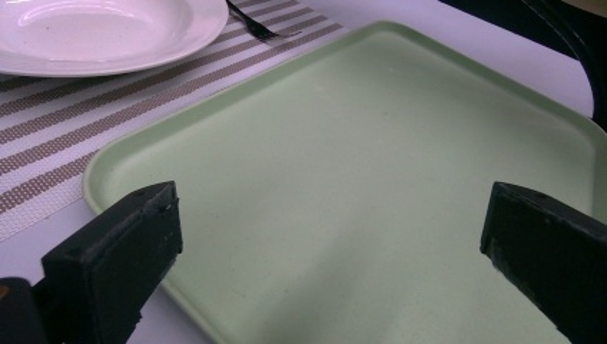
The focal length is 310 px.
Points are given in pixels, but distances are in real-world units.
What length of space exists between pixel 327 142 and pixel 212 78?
11.0 cm

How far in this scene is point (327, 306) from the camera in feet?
0.50

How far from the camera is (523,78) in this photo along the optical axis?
0.38 m

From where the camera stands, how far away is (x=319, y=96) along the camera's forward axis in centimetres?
26.4

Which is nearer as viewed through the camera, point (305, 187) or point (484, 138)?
point (305, 187)

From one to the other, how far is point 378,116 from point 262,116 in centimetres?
9.9

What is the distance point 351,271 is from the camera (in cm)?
16.7

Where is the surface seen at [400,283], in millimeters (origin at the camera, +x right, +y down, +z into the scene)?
(52, 60, 169)

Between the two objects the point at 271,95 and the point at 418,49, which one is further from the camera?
the point at 418,49

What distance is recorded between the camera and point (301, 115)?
24.3 centimetres

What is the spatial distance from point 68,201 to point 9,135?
0.06 meters

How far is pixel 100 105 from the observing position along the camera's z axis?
209 millimetres

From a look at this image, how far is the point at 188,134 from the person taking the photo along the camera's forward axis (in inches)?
8.10

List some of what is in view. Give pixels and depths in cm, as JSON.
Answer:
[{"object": "plate", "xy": [100, 29], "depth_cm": 25.5}, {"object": "fork tines", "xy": [254, 22], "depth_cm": 32.8}, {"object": "bare tray", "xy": [358, 144], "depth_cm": 23.5}]

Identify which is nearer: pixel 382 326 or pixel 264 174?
pixel 382 326

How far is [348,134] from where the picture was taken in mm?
241

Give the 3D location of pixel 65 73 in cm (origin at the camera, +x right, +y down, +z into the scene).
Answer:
(-13.0, -5.4, 16.8)

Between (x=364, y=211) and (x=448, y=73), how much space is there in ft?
0.77
